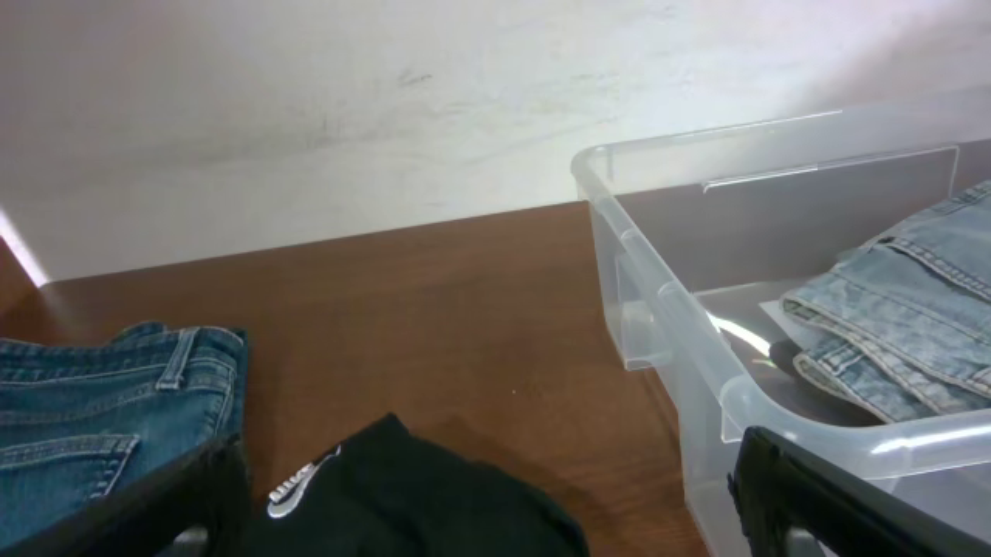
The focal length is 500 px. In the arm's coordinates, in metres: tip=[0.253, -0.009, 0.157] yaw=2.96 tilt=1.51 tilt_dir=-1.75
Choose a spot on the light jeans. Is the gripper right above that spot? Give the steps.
Light jeans: pixel (908, 324)
Spot straight below the gripper: below the image
Error right in the image ≈ 0.228 m
Error up in the image ≈ 0.174 m
Image right, in the arm's axes = (cos(yaw), sin(yaw)) = (cos(2.96), sin(2.96)) = (-0.984, 0.181)
Image up, in the arm's axes = (-sin(yaw), cos(yaw)) = (-0.181, -0.984)
Move = error right * image right + error up * image up = 0.228 * (-0.984, 0.181) + 0.174 * (-0.181, -0.984) = (-0.256, -0.130) m
Goal = tip + move = (0.253, -0.009) + (-0.256, -0.130) = (-0.003, -0.139) m
Length of the move = sqrt((-0.256)^2 + (-0.130)^2) = 0.287 m
Lined up (within 0.02 m)? 0.287 >= 0.02, so no
